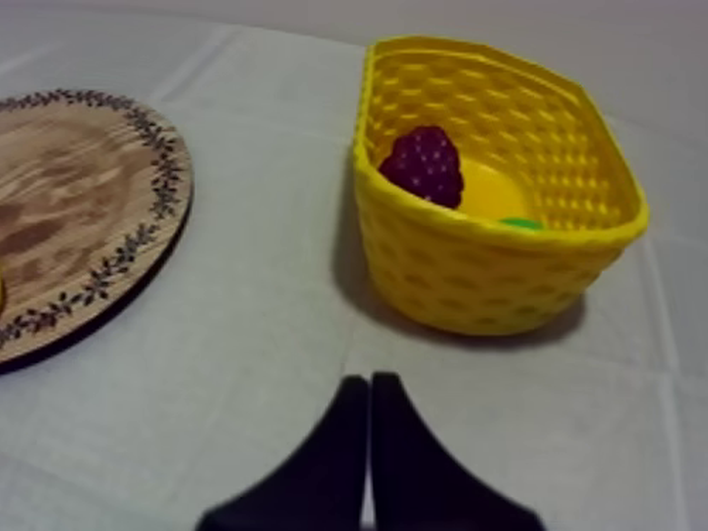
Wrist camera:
Would you say the basket at (467, 283) is behind the board at (57, 170), depth-wise, from the camera's view? (yes/no)
no
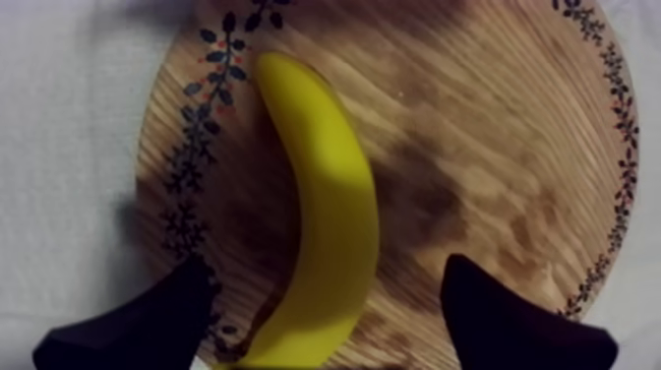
Would you say the banana at (330, 186) is behind the surface at (270, 224), depth-wise, from the camera's view? (yes/no)
no
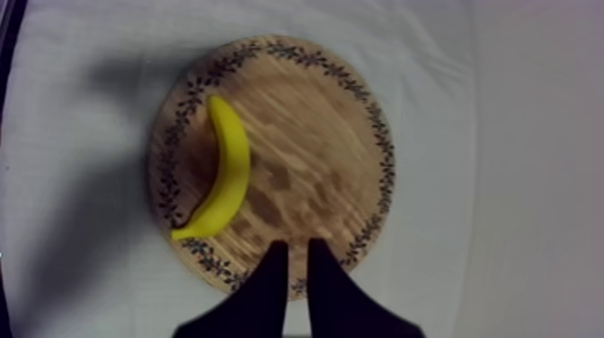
Would you say the surface at (522, 119) is behind the banana at (225, 171), depth-wise, from the camera's view? (yes/no)
yes
